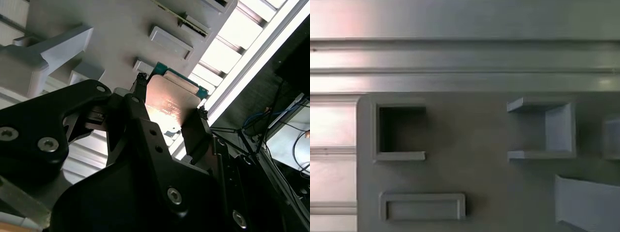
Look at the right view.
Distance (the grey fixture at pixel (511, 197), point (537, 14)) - 13.6 centimeters.
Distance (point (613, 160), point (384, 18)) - 19.6 centimeters.
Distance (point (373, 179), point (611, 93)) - 18.2 centimeters.
